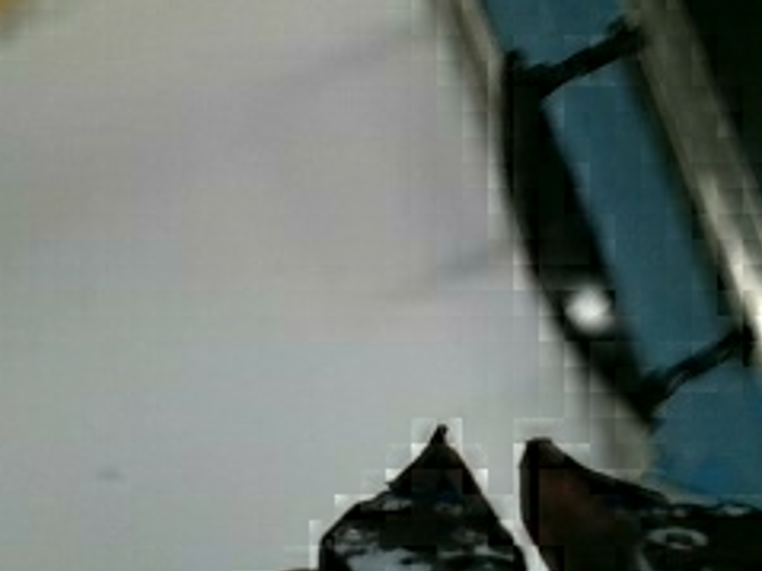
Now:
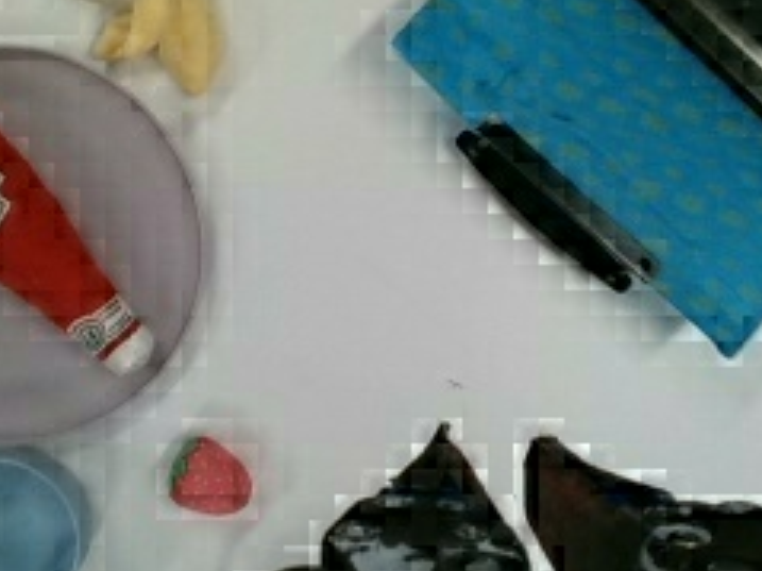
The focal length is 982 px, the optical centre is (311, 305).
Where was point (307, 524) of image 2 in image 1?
hidden
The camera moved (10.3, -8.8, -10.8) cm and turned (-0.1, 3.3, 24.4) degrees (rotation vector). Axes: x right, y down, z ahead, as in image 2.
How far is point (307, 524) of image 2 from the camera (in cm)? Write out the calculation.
In image 1: hidden, so can't triangulate
Depth ≈ 52.2 cm
